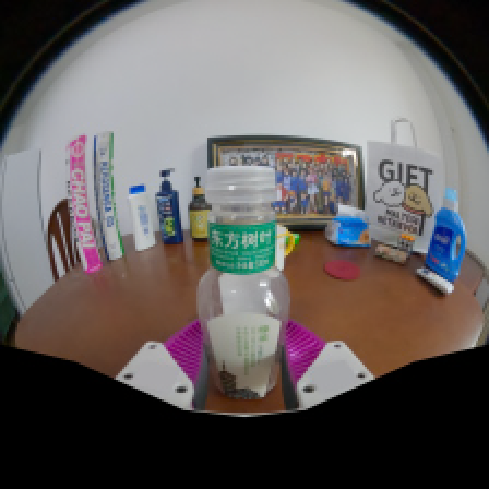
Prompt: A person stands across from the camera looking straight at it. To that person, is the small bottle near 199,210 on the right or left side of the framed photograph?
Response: right

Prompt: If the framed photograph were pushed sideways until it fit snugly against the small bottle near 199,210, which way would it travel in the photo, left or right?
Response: left

